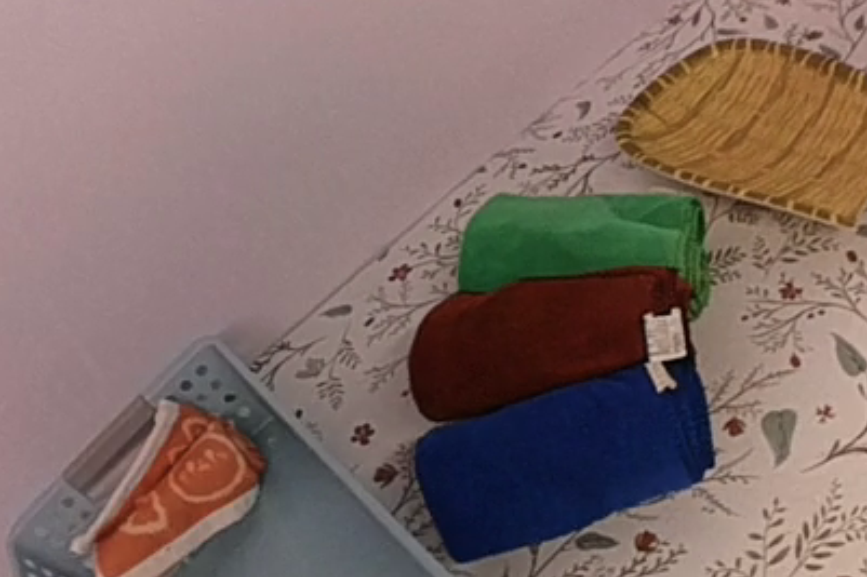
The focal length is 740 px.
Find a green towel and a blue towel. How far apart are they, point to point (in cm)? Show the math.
Green towel: pixel (522, 236), depth ≈ 44.5 cm
Blue towel: pixel (522, 474), depth ≈ 34.2 cm
Offset across the image ≈ 12.1 cm
Depth offset = 44.5 - 34.2 = 10.3 cm
Total distance = √(offset across the image² + depth offset²) = √(12.1² + 10.3²) = 15.9 cm
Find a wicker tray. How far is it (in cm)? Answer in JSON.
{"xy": [762, 122], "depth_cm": 49.1}
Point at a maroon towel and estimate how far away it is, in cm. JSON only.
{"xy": [532, 338], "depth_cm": 37.8}
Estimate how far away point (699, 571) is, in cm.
31.7
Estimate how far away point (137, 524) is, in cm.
41.8
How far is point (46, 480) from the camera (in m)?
0.513
